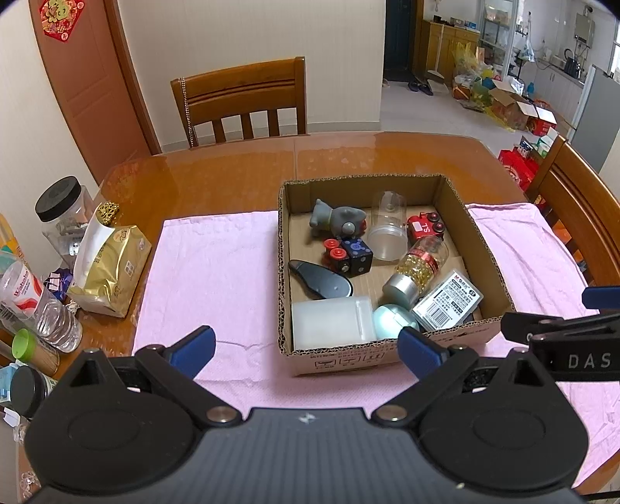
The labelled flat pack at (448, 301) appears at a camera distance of 30.5 centimeters.
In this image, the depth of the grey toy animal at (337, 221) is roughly 36.2 centimeters.
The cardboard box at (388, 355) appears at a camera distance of 26.7 centimeters.
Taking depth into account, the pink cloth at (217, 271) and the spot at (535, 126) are 352.1 centimeters apart.
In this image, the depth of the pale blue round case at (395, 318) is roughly 29.8 centimeters.
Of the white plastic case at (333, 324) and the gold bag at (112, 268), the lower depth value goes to the white plastic case.
